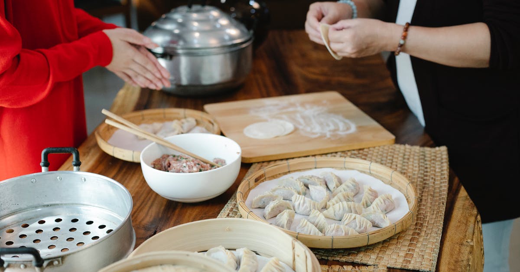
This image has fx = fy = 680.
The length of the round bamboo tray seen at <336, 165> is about 1.0 feet.
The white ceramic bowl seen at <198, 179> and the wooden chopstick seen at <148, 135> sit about 0.5 feet from each other.
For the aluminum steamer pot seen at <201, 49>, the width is 0.8 feet.
